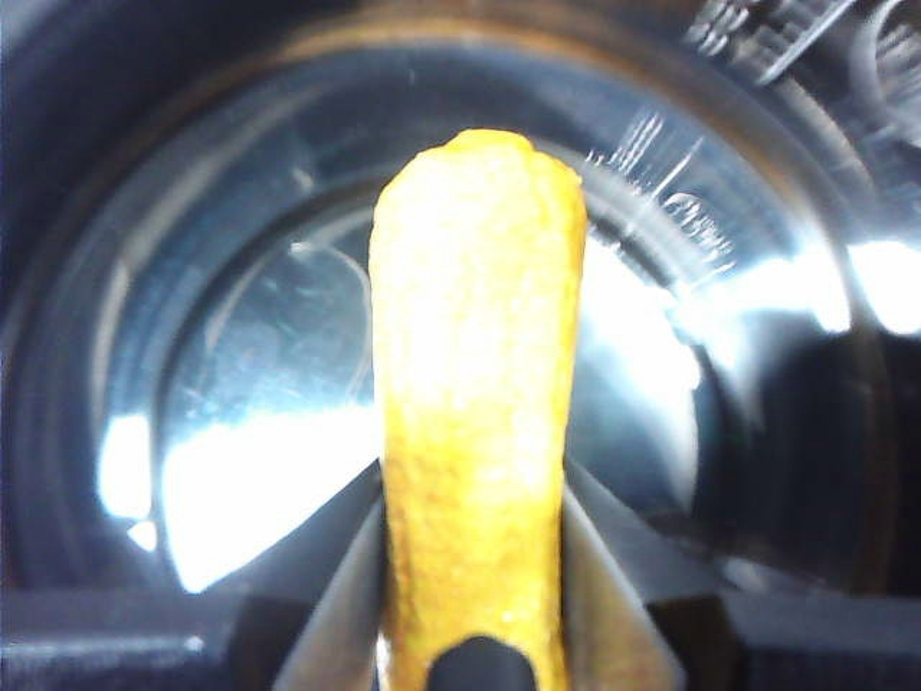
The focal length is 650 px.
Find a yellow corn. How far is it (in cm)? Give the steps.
Pixel: (478, 373)
Endpoints: (380, 410), (569, 410)
Span in the image = 569 − 380 = 189 px
Real span ≈ 3.0 cm
Distance = focal length × real span / span in the image = 650 × 3.0 / 189 = 10.3 cm
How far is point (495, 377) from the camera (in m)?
0.097
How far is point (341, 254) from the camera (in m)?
0.171
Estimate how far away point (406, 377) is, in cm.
9.8
